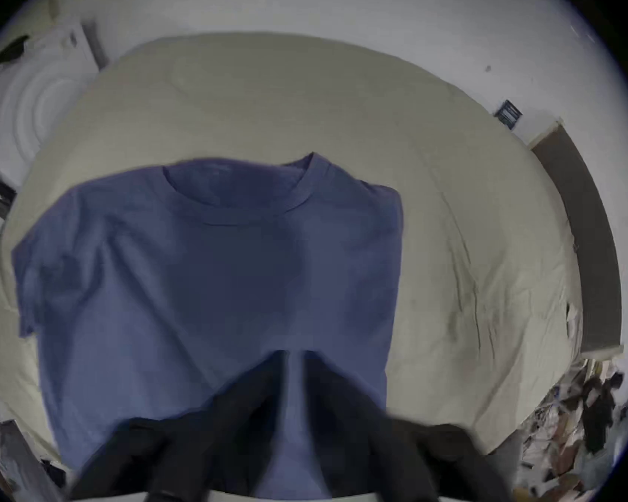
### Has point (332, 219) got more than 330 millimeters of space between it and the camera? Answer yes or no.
No.

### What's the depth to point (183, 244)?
Estimated at 16.4 centimeters.

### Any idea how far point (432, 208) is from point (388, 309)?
Approximately 15.5 centimeters.

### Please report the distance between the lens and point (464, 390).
It's about 19.5 centimeters away.

